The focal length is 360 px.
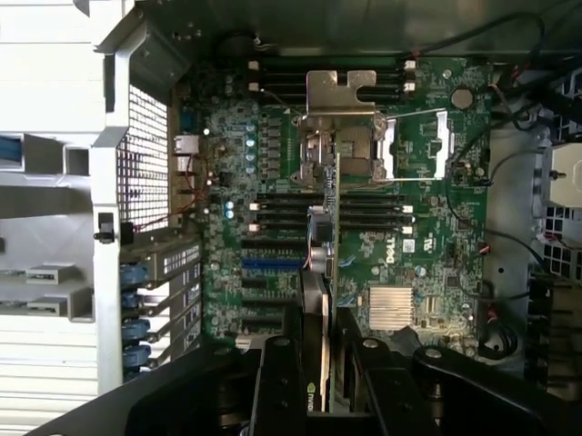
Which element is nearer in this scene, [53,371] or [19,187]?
[19,187]

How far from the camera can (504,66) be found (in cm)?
33.9

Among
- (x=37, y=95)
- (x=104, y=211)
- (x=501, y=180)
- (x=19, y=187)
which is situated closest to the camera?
(x=104, y=211)

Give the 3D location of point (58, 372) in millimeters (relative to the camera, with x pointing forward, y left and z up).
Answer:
(411, 269, -175)

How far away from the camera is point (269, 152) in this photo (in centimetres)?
35.4

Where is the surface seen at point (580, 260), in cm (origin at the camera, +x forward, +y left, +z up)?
(30.4, -25.0, -3.3)

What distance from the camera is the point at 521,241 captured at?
361 mm

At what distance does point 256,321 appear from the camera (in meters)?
0.369

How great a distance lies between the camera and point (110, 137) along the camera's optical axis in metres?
0.222

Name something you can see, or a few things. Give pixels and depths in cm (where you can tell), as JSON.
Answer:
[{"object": "gpu", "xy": [334, 226]}, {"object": "motherboard", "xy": [427, 246], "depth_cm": 35.5}, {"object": "silver bracket", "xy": [341, 91]}]

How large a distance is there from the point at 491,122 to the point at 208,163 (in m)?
0.282

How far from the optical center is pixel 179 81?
1.101 feet

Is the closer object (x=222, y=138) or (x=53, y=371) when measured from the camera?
(x=222, y=138)

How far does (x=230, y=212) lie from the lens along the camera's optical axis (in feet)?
1.173

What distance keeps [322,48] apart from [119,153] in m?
0.216

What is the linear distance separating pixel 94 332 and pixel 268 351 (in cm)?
38.1

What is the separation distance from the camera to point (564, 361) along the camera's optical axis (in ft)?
0.946

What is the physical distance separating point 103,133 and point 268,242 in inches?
7.26
